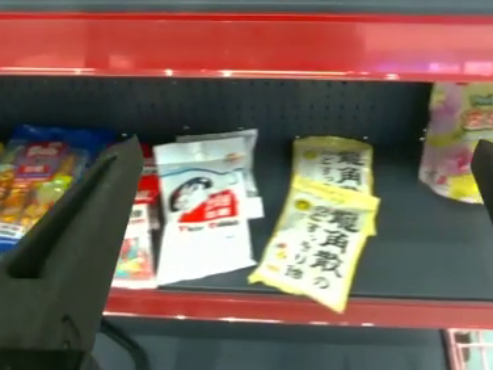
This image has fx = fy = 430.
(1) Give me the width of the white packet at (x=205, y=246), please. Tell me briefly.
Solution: Maybe 112 mm.
